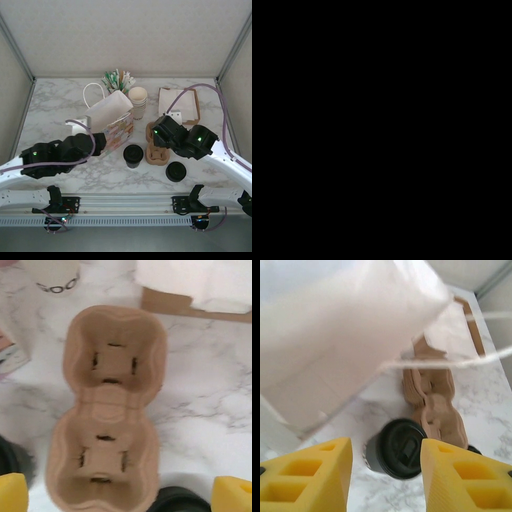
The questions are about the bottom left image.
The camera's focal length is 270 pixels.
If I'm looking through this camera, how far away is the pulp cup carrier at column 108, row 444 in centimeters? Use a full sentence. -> From the viewpoint of this photo, the pulp cup carrier at column 108, row 444 is 30.1 cm away.
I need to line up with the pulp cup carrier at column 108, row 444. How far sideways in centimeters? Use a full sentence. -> With respect to the gripper tips, the lateral displacement of the pulp cup carrier at column 108, row 444 is 1.2 cm left.
